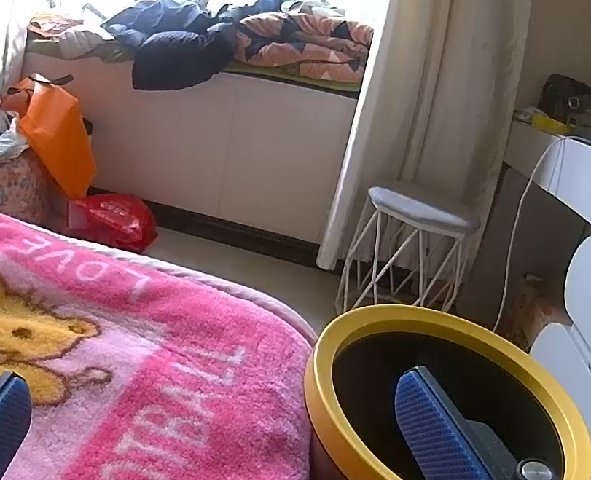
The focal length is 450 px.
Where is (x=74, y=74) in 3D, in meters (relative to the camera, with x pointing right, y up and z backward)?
(-0.863, 0.687, -1.572)

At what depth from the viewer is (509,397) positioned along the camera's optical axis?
0.415 metres

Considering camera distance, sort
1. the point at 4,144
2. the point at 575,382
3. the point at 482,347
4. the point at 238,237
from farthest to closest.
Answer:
the point at 238,237 → the point at 4,144 → the point at 575,382 → the point at 482,347

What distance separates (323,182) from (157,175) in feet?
2.114

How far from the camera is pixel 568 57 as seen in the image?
1.273 meters

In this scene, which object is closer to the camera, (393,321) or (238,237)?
(393,321)

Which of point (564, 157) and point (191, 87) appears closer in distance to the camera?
point (564, 157)

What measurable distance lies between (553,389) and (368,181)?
3.439 ft

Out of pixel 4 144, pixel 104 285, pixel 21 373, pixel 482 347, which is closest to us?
pixel 21 373

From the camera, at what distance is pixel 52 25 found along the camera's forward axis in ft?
5.241

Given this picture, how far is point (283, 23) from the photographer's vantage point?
4.741ft

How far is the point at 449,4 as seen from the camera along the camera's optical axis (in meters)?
1.231

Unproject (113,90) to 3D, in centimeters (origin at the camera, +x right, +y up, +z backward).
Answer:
(-68.5, 59.2, -157.4)

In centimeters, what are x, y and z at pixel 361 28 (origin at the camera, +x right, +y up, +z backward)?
(25.1, 71.4, -140.3)

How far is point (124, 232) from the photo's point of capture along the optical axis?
146.5 cm

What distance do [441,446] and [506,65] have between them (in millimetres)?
1499

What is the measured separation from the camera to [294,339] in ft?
1.410

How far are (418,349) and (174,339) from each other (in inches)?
9.81

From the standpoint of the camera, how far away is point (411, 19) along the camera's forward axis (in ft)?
3.966

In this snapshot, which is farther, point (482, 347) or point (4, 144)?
point (4, 144)

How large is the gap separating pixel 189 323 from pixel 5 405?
1.013 feet

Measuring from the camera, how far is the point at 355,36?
1.416 metres

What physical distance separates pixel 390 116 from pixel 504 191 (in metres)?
0.478
